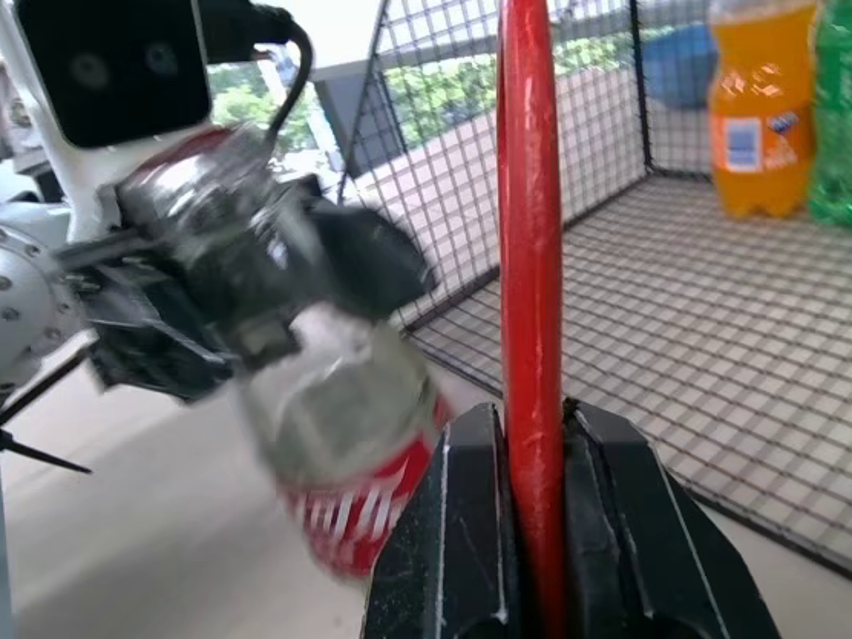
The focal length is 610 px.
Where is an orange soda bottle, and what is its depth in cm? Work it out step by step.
Pixel: (763, 138)
Edge pixels: (710, 108), (811, 108)
Span in pixels = 811 - 710 = 101 px
Real span ~ 5.3 cm
Distance from the camera = focal length * real span / span in pixels = 610 * 5.3 / 101 = 32.0 cm
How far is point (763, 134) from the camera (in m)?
0.332
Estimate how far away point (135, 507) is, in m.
0.330
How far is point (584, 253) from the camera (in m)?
0.403
